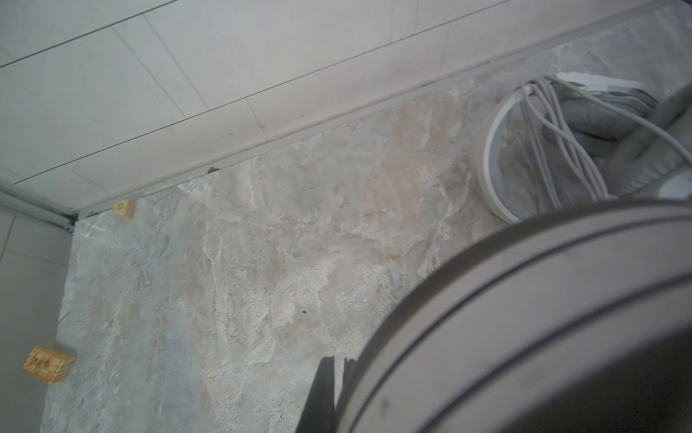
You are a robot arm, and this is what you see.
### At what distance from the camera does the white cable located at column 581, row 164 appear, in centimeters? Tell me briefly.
Close to 25.5 centimetres.

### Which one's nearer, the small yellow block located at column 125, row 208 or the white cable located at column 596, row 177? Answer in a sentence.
The white cable sits closer.

